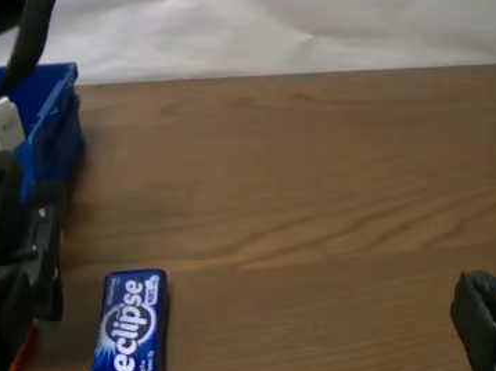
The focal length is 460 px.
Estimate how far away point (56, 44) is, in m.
0.569
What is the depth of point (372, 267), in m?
0.328
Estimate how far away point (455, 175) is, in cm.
43.0
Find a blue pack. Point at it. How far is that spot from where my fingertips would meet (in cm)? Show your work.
Where the fingertips would meet: at (248, 271), depth: about 9.9 cm
Blue pack: at (130, 342), depth: about 25.1 cm
Forward = object depth - fingertip depth = 25.1 - 9.9 = 15.2 cm
Right of the fingertips: about -6.5 cm
Down from the fingertips: about 8.7 cm
Total distance = sqrt(forward^2 + right^2 + down^2) = sqrt(15.2^2 + (-6.5)^2 + 8.7^2) = 18.7 cm
